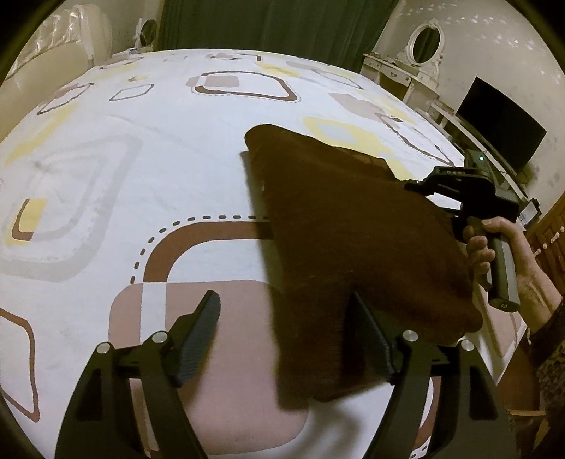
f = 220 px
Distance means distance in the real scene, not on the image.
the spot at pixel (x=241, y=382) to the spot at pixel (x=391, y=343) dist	4 in.
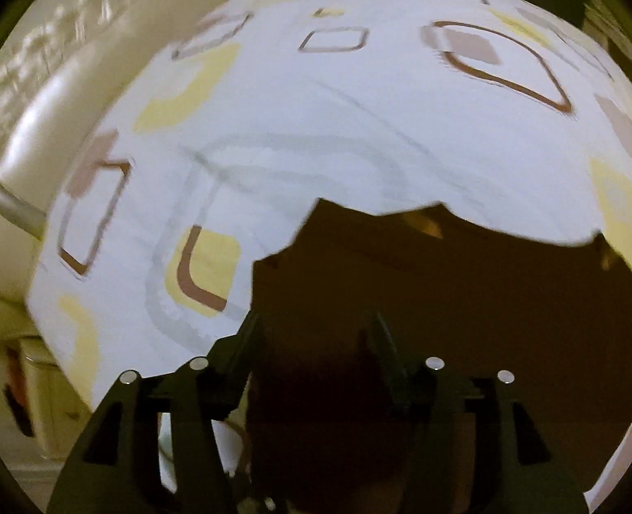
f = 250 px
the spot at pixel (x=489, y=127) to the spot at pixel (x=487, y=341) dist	8 in.
